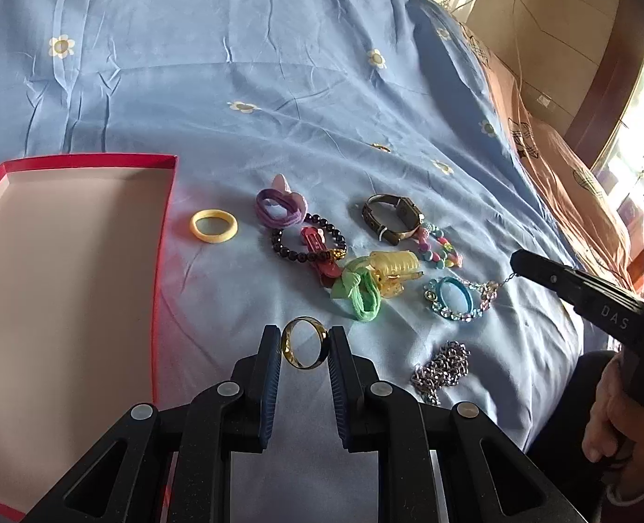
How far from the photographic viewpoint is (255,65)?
0.390 metres

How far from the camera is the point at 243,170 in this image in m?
0.274

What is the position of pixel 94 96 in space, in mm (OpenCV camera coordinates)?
(-323, -242, 265)

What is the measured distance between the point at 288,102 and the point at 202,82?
0.140 m

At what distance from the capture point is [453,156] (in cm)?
54.8

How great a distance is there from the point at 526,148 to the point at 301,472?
3.850 feet

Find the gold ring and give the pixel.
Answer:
(304, 343)

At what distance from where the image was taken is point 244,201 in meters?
0.249

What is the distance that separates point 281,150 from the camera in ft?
0.952

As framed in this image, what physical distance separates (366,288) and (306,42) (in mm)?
480

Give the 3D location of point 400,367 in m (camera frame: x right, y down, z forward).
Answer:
(0.052, 0.069, 0.175)

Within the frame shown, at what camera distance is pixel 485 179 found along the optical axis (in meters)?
0.537

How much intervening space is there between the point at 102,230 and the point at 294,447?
0.205 m

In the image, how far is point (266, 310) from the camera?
18.2cm

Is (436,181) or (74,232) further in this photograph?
(436,181)

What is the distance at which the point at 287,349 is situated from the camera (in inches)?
4.75

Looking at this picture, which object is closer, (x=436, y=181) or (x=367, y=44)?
(x=436, y=181)

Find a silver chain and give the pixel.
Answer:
[440, 370]

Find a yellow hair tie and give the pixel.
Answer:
[214,226]

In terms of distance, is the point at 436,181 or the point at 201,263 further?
the point at 436,181

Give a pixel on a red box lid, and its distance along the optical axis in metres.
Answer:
(56, 282), 0.134 metres
